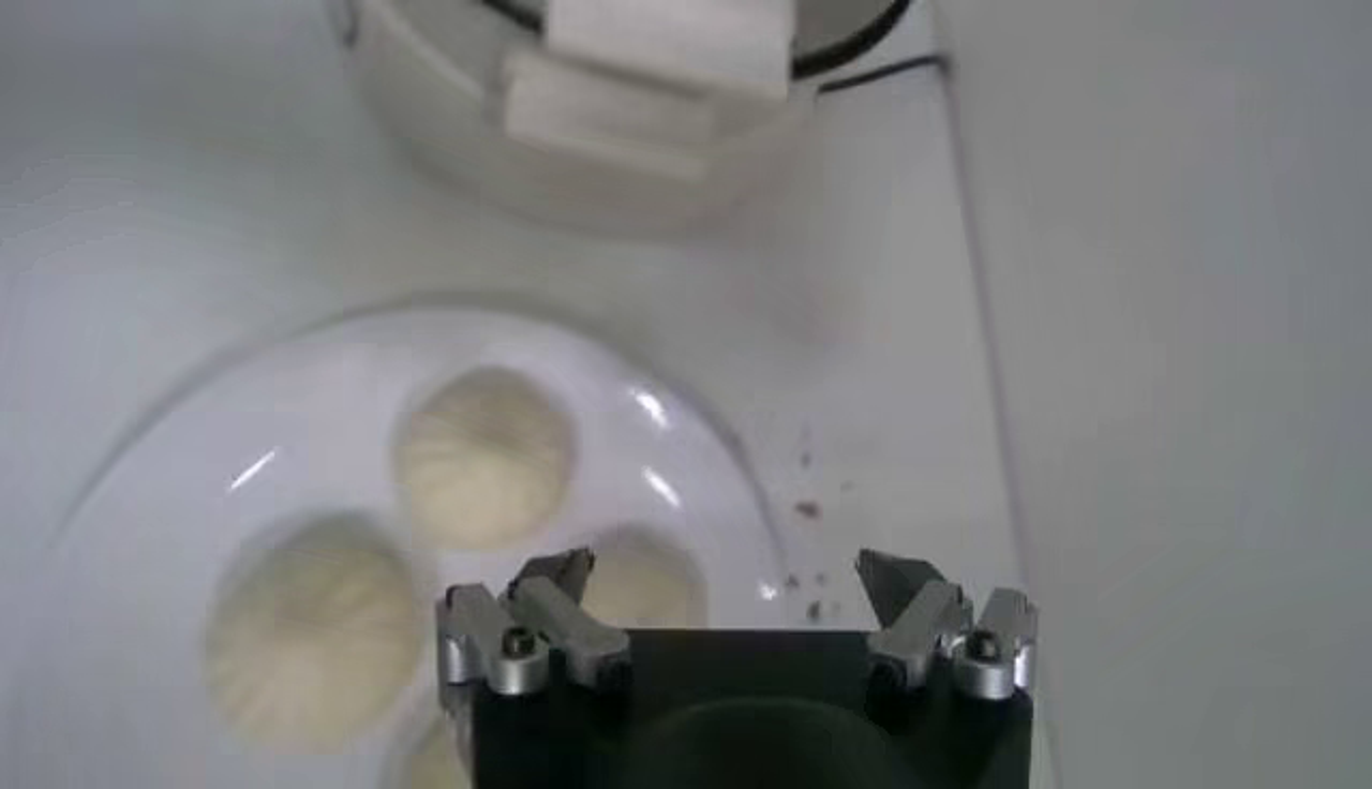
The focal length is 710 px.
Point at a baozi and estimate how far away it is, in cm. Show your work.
Pixel: (487, 455)
Edge pixels: (414, 518), (557, 403)
Size in the image = √((557 - 414)² + (518 - 403)²) = 184 px
Physical size ≈ 8.6 cm
Depth = focal length · physical size / size in the image = 710 · 8.6 / 184 = 33.2 cm
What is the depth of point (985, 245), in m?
0.513
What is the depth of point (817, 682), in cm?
15.0
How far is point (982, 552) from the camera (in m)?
0.446
